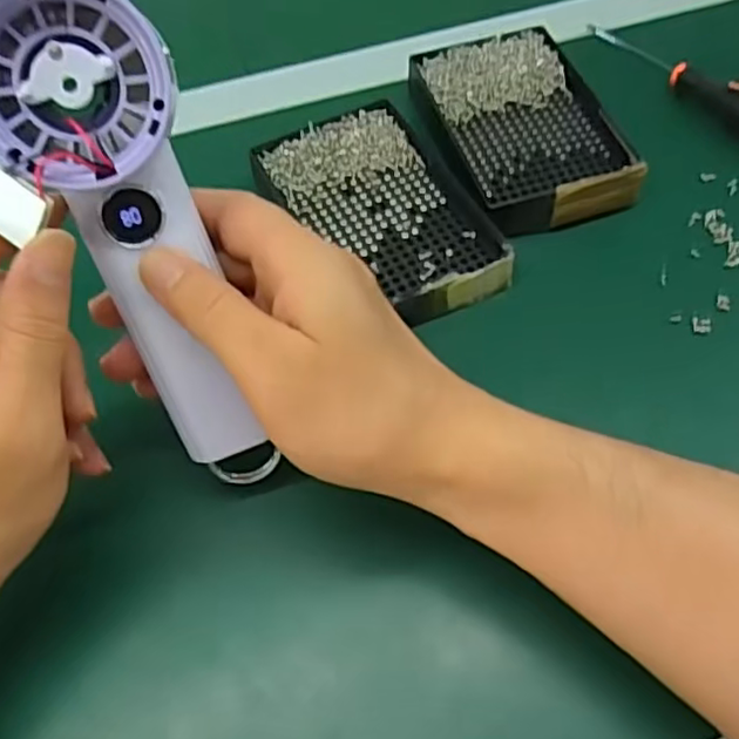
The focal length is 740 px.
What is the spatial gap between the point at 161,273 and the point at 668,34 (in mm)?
394

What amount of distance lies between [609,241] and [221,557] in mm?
255

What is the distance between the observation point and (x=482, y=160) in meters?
0.41

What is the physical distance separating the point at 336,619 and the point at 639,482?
12.9 cm

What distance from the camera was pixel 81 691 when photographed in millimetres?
290

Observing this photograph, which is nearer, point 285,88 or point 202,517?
point 202,517

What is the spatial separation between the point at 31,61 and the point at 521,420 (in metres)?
0.19

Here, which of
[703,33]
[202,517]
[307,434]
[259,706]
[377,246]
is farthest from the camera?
[703,33]

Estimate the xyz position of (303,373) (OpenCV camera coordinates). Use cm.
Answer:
(-2.1, 0.1, 23.1)

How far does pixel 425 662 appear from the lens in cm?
28.4

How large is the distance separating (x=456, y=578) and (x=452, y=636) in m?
0.02

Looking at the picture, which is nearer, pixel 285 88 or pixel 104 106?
pixel 104 106

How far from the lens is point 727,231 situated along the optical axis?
1.272ft

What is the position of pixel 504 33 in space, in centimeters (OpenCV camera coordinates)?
(8.3, -20.7, 45.2)

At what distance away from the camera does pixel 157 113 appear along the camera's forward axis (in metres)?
0.23

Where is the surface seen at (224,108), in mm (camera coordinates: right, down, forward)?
(-94, -170, 479)

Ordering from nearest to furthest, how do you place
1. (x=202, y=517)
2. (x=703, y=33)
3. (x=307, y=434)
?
(x=307, y=434)
(x=202, y=517)
(x=703, y=33)

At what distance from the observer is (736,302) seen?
0.37 meters

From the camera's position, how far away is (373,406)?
236 mm

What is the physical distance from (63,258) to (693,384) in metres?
0.28

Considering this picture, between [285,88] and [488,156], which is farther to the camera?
[285,88]

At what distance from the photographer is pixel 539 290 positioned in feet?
1.26

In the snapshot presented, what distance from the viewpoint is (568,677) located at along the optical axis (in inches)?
10.99
